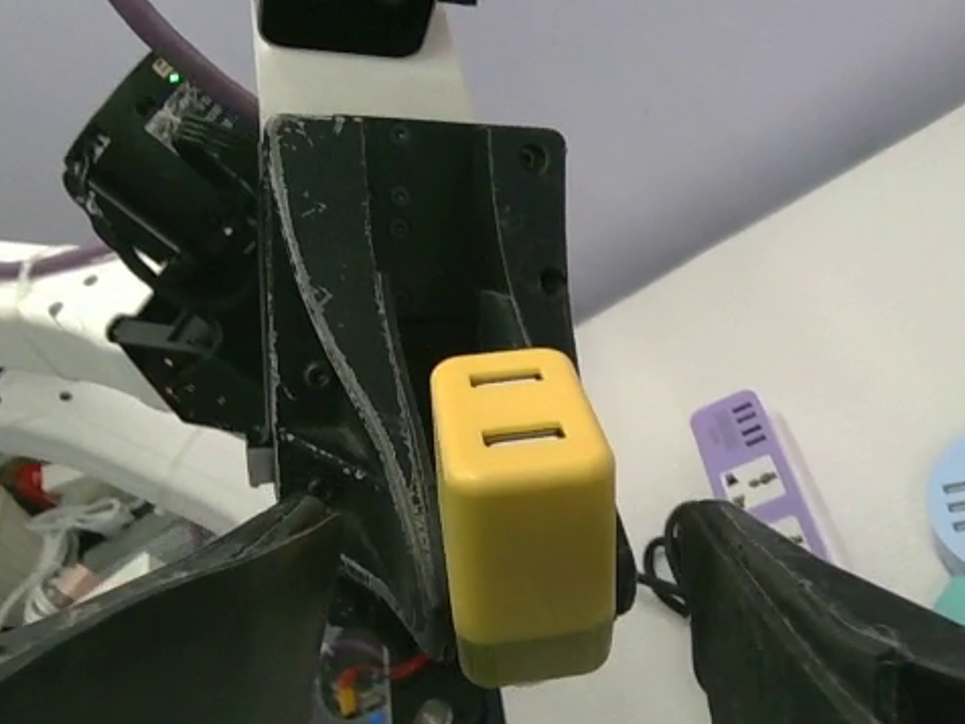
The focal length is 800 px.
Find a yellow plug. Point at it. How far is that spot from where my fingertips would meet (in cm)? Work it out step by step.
Where the fingertips would meet: pixel (508, 509), depth ≈ 14.9 cm
Yellow plug: pixel (524, 457), depth ≈ 11.6 cm
Forward = object depth - fingertip depth = 11.6 - 14.9 = -3.3 cm
Right of the fingertips ≈ 0.3 cm
Down from the fingertips ≈ -1.2 cm
Total distance = √(forward² + right² + down²) = √((-3.3)² + 0.3² + (-1.2)²) = 3.5 cm
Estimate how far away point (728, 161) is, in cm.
71.7
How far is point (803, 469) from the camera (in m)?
0.512
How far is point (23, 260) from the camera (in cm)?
37.1
